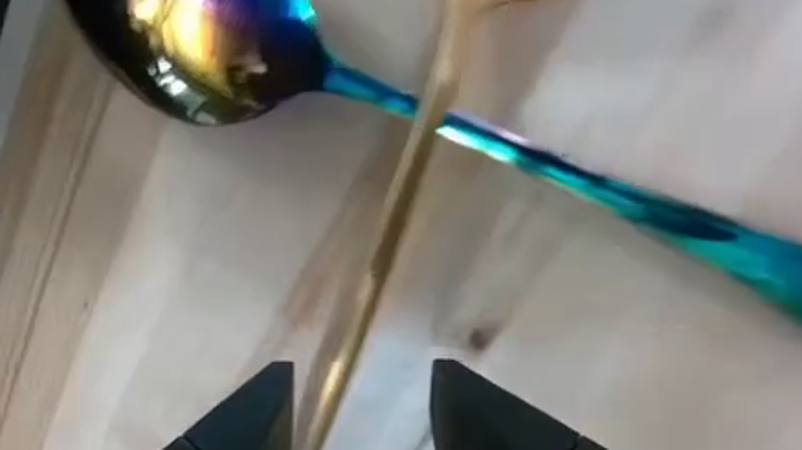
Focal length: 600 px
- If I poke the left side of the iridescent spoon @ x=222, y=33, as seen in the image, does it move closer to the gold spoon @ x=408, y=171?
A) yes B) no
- A) yes
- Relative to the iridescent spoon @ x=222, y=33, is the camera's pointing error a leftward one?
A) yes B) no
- B) no
